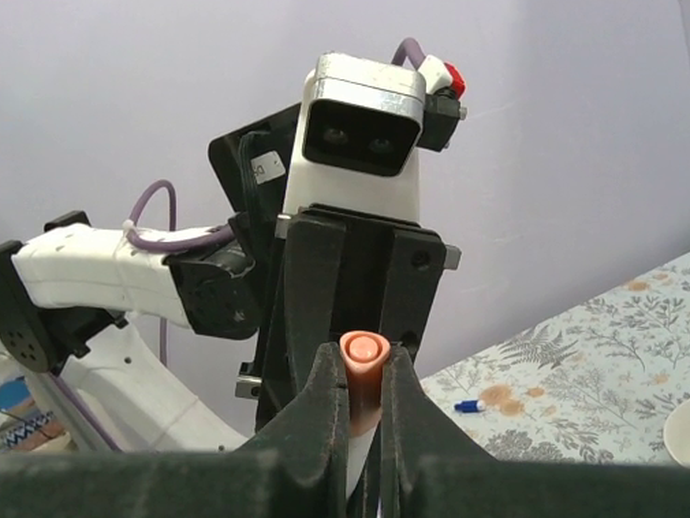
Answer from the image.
**What's the depth to the spot at (x=346, y=341) in millimeters? Reply in plain English.**
Its depth is about 136 millimetres.

**From where this photo was taken, how far away is the spot at (x=120, y=346) in millimeters? Reply in plain English.**
It's roughly 503 millimetres from the lens.

**Quick one: depth of the spot at (x=425, y=271) in millimeters? Reply in plain English.**
210 millimetres from the camera.

**Is the distance from the camera to the spot at (x=84, y=287) smaller than the distance from the camera to the spot at (x=584, y=171)? Return a boolean.**
true

**Find the distance between the spot at (x=343, y=304) and the camera. In millimeters, please. Reply in plain English.**
About 219 millimetres.

**Quick one: depth of the spot at (x=398, y=107) in millimeters? Reply in plain English.**
Roughly 193 millimetres.

**What is the distance between the spot at (x=398, y=107) and the spot at (x=84, y=287), measured point to point in millimeters? Reply in plain English.**
Approximately 334 millimetres.

